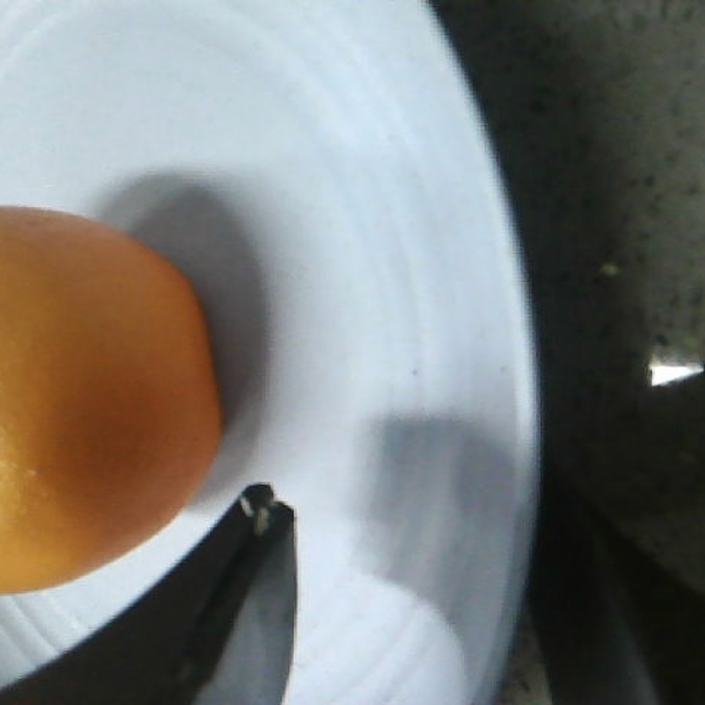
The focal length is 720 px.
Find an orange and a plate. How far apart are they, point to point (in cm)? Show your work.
Orange: at (72, 410), depth: about 12.4 cm
Plate: at (294, 147), depth: about 14.8 cm
Gap across the image: about 6.2 cm
Depth gap = 14.8 - 12.4 = 2.4 cm
Total distance = sqrt(gap across the image^2 + depth gap^2) = sqrt(6.2^2 + 2.4^2) = 6.6 cm
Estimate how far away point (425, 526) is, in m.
0.139
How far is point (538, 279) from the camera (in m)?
0.128
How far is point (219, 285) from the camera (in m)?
0.165
